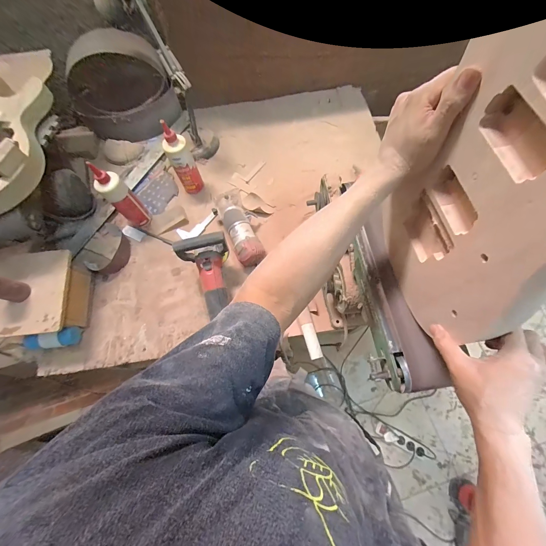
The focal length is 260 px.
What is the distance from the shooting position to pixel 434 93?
0.290 meters

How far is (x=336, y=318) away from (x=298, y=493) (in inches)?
21.18

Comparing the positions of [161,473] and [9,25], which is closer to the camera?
[161,473]

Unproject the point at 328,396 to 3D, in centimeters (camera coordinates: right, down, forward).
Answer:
(27.2, 60.5, 129.7)

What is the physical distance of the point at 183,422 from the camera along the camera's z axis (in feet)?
0.572

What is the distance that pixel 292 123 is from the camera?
36.47 inches

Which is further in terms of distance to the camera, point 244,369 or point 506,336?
point 506,336

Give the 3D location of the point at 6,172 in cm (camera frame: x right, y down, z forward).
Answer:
(-50.2, -18.9, 49.8)

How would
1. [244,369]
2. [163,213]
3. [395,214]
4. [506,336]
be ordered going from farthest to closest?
[163,213] → [395,214] → [506,336] → [244,369]

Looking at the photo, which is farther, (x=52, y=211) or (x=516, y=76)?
(x=52, y=211)

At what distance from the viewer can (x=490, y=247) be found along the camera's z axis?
10.47 inches

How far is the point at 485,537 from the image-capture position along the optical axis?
11.18 inches

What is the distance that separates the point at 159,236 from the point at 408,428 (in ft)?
4.399

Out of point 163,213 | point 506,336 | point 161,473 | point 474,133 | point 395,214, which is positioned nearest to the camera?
point 161,473

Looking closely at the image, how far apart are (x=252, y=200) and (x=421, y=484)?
137.5cm

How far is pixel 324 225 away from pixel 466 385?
0.259 m

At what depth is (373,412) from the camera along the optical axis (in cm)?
124.5

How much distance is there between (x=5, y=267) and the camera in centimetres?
60.7

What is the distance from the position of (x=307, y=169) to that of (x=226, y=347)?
30.56 inches

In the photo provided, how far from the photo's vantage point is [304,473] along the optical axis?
200 millimetres

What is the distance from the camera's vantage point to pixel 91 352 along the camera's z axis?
2.222 ft

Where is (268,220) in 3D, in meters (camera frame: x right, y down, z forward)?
(-0.013, -0.163, 0.824)

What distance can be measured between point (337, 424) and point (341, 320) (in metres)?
0.318
